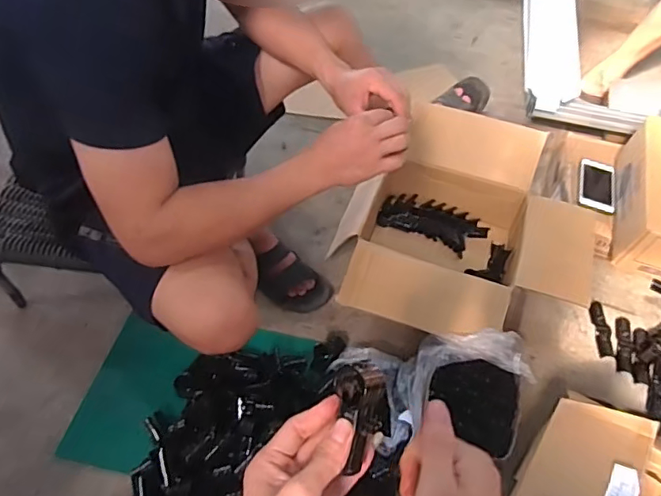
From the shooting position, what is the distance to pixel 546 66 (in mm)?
1407

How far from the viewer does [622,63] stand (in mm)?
1525

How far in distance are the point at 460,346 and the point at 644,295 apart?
522mm

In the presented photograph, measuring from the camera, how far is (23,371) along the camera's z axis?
37.20 inches

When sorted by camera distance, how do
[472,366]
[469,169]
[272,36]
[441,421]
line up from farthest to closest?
[469,169] > [472,366] > [272,36] > [441,421]

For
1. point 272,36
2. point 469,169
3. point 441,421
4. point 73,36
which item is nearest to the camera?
point 441,421

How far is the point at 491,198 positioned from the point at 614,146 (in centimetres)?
33.0

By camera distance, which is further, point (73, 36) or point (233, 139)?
point (233, 139)

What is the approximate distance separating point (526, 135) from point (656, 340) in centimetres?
49.1

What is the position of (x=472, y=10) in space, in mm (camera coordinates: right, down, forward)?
(543, -909, 2033)

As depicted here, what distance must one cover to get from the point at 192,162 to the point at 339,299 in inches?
14.50

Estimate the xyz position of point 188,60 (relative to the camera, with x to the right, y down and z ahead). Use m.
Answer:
(-0.213, -0.280, 0.792)

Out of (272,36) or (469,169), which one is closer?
(272,36)

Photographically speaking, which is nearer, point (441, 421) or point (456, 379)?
point (441, 421)

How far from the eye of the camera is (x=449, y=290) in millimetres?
1000

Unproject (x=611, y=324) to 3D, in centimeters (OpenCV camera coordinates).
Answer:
(58.2, 15.8, 109.9)

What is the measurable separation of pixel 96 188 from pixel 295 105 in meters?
0.987

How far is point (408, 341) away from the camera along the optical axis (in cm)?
104.6

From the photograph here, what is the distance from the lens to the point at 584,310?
3.666 feet

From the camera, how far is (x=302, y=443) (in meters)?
0.417

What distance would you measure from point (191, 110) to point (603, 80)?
4.276ft

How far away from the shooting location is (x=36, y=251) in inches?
36.36

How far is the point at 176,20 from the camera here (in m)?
0.704
